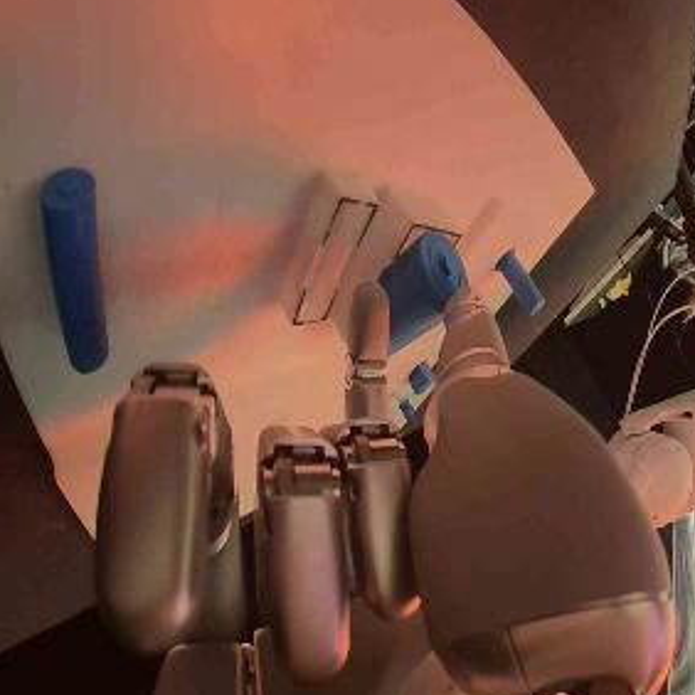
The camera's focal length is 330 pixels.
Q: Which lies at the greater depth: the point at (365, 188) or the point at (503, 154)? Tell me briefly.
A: The more distant is the point at (503, 154).
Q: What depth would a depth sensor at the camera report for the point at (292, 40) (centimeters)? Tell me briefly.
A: It's roughly 8 centimetres from the lens.
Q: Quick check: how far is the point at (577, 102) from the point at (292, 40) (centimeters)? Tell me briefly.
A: About 17 centimetres apart.
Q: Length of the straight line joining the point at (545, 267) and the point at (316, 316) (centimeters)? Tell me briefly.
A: My estimate is 31 centimetres.
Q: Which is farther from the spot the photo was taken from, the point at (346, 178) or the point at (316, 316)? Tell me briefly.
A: It's the point at (316, 316).
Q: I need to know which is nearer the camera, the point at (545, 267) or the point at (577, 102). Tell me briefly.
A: The point at (577, 102) is closer.
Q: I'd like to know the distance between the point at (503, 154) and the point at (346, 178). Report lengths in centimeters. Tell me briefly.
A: Just about 9 centimetres.
